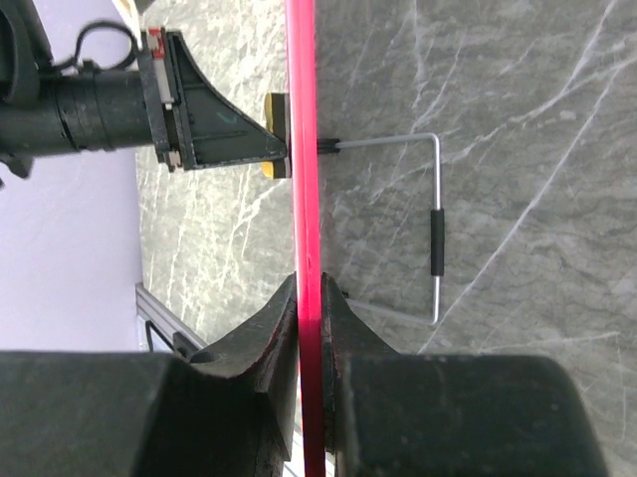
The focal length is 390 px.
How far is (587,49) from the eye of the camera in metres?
0.22

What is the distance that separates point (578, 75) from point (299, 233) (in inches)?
8.63

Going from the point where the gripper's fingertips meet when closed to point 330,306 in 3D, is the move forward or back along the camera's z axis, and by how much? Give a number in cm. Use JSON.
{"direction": "back", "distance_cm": 4.2}

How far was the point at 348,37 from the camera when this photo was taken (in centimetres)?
33.8

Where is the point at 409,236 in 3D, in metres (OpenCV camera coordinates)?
(0.069, 0.000, 0.326)

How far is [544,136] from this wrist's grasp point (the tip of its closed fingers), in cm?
18.9

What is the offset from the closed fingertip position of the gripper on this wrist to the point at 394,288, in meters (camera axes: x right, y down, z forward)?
(0.065, 0.028, 0.196)

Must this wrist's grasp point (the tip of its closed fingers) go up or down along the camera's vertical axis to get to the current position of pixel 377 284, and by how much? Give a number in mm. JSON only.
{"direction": "down", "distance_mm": 26}

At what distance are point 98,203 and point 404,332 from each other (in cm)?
65.3

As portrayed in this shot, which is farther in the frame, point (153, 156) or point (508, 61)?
point (153, 156)

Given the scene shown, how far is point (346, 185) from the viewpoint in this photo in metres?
0.37

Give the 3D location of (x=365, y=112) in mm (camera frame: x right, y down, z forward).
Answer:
(34, -107, 338)

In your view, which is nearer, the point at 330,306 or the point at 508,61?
the point at 330,306

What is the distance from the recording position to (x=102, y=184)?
2.394 feet

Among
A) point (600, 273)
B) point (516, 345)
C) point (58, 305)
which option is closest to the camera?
point (600, 273)

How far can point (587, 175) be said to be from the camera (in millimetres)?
230

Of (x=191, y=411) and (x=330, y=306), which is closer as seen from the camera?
(x=191, y=411)

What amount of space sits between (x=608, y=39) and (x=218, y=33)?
0.41 meters

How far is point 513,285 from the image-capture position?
0.890ft

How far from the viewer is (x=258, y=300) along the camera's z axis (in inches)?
19.95

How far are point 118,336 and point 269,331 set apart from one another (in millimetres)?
891

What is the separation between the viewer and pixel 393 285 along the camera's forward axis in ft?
1.14

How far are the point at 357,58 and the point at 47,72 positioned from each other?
23.0cm

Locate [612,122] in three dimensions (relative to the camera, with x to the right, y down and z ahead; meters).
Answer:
(0.161, -0.064, 0.218)

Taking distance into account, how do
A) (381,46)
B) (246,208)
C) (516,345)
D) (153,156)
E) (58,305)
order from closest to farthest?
1. (516,345)
2. (381,46)
3. (246,208)
4. (153,156)
5. (58,305)

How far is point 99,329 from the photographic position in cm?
80.6

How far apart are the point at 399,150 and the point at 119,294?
0.73 meters
